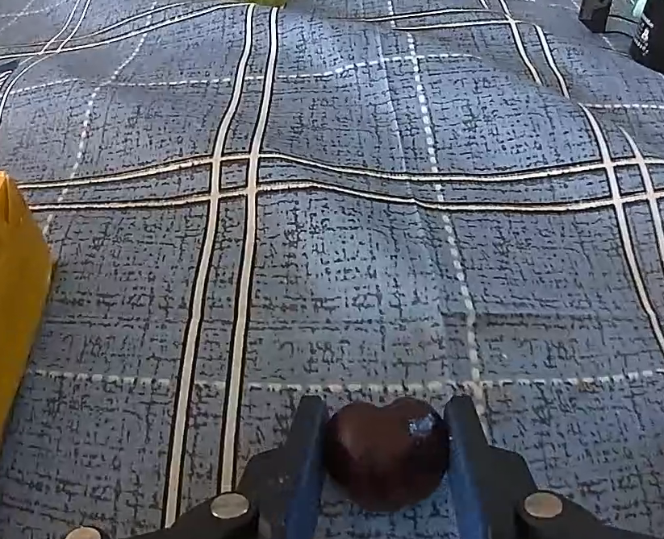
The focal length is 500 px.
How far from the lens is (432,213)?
0.570ft

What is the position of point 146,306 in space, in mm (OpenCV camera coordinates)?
(-60, 12, 152)

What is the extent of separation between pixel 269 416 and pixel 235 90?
15.7cm

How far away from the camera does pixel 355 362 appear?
0.140 meters

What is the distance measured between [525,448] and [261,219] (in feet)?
0.368

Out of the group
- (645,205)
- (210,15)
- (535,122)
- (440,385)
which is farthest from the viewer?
(210,15)

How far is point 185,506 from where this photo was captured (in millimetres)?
114

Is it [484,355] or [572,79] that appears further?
[572,79]

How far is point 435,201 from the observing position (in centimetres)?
17.8

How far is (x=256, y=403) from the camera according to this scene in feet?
0.436

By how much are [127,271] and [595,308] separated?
0.520 feet

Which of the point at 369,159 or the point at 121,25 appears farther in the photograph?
the point at 121,25

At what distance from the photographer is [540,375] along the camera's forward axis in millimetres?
135

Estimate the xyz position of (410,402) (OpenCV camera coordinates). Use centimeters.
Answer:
(1.8, 3.2, 11.5)

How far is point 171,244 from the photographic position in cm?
16.8

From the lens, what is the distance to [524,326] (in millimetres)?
144

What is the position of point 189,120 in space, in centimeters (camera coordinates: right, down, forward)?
(-6.3, -6.4, 20.2)

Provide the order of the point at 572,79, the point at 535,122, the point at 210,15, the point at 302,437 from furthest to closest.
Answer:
the point at 210,15, the point at 572,79, the point at 535,122, the point at 302,437

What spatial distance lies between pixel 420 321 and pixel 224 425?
64mm

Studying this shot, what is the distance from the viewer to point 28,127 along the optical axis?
212 millimetres

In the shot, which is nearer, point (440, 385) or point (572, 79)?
point (440, 385)

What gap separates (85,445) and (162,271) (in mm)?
63

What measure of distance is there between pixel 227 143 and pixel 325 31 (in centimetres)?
8.9
